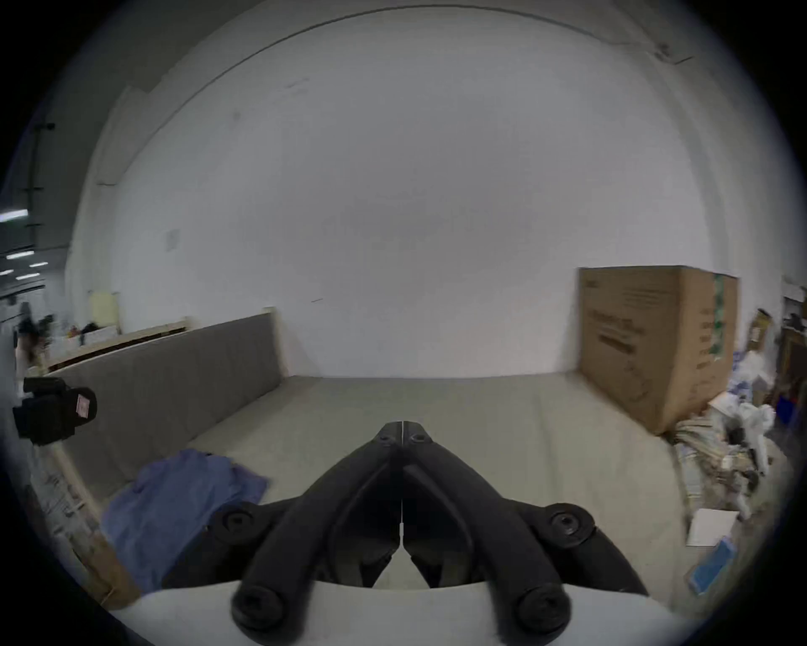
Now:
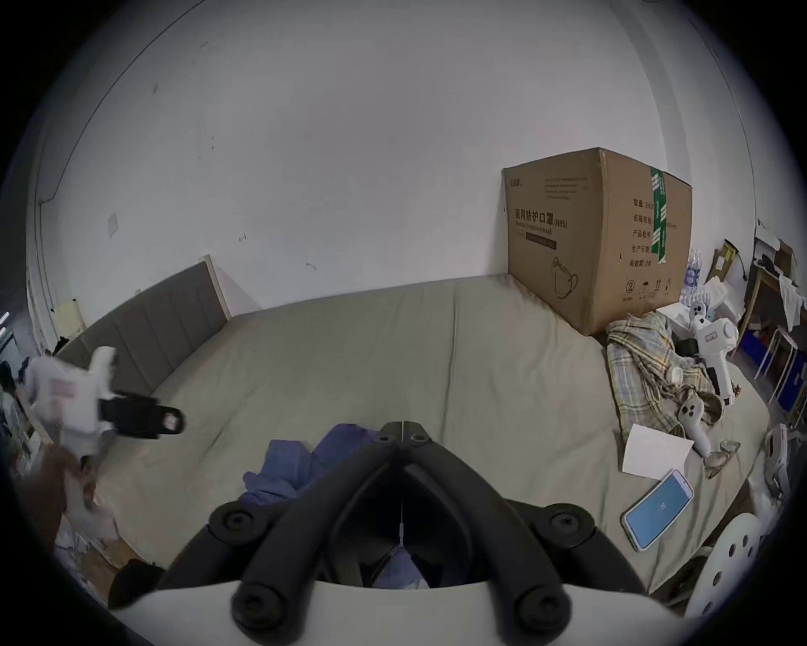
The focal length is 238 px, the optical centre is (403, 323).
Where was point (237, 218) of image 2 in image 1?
[313, 278]
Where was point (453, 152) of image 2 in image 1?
[538, 248]
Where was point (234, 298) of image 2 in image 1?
[295, 358]
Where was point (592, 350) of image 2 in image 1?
[662, 450]
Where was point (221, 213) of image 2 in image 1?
[297, 268]
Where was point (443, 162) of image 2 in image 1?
[528, 259]
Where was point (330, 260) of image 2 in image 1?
[407, 343]
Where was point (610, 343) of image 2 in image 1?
[678, 442]
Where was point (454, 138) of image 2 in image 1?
[540, 235]
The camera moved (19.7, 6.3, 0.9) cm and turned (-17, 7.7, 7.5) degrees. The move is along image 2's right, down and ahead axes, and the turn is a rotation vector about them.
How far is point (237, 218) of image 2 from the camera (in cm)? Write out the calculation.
In image 1: (313, 278)
Lens distortion: too large to triangulate
Depth ≈ 90.3 cm
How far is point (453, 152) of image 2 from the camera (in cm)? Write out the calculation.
In image 1: (538, 248)
Lens distortion: too large to triangulate
Depth ≈ 81.0 cm
